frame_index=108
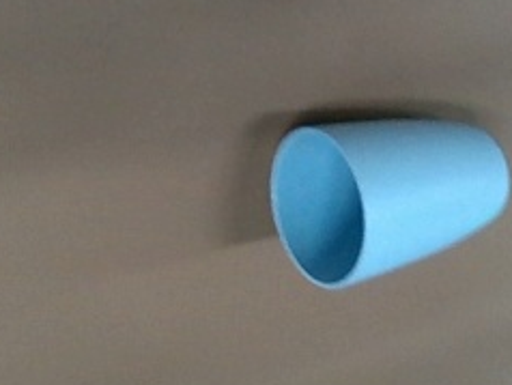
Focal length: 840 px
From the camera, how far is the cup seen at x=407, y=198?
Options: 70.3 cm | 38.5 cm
38.5 cm
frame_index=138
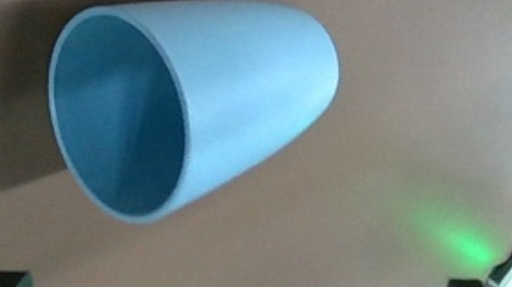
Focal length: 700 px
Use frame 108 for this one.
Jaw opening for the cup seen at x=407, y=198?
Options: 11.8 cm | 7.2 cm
7.2 cm
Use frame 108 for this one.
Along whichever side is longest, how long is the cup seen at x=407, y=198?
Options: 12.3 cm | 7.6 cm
12.3 cm
